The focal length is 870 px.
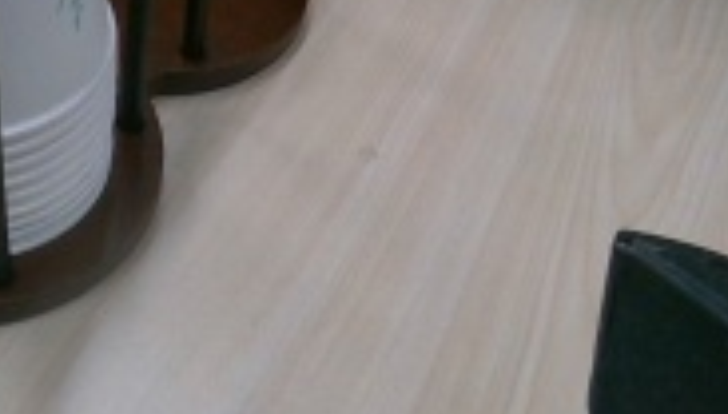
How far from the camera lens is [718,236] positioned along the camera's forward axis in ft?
0.961

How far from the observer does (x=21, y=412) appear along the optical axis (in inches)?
7.75

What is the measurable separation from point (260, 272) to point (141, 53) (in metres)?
0.068

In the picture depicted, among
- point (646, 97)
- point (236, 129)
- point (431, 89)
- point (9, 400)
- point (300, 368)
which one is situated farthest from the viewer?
point (646, 97)

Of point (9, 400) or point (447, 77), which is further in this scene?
point (447, 77)

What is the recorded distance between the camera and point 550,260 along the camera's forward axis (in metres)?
0.271

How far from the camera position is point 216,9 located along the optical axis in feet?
0.947

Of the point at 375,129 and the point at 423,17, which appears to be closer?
the point at 375,129

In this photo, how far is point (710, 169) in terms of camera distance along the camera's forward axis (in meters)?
0.312

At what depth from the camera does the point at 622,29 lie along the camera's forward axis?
13.82 inches

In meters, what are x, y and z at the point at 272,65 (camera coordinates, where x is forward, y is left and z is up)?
(0.294, 0.032, 0.048)

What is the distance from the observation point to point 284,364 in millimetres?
225

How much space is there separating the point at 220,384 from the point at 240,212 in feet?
0.183

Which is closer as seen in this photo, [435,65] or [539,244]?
[539,244]

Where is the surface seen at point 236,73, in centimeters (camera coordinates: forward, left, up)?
(28.0, 4.2, 4.3)

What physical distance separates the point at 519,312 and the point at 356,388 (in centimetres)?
5.6

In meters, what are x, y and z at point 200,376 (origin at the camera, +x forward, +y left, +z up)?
(0.216, 0.042, -0.043)

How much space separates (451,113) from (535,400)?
0.104m

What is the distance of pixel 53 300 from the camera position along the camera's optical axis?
212 millimetres

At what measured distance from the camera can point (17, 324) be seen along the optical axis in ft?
0.691

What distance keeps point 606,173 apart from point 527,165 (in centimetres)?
2.7

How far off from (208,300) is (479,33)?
157 millimetres

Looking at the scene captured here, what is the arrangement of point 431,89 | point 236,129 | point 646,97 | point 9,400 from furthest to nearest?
point 646,97, point 431,89, point 236,129, point 9,400
